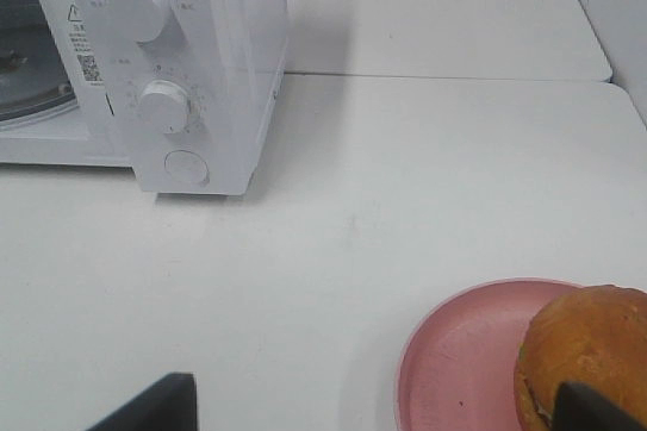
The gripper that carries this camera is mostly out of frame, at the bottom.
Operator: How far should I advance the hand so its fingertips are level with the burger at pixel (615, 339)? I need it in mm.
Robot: About 172 mm along the axis.
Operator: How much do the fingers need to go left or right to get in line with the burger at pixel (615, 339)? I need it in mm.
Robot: 125 mm to the right, roughly.
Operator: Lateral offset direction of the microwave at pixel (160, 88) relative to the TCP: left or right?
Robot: That's left.
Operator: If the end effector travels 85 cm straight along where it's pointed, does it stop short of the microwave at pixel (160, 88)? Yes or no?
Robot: no
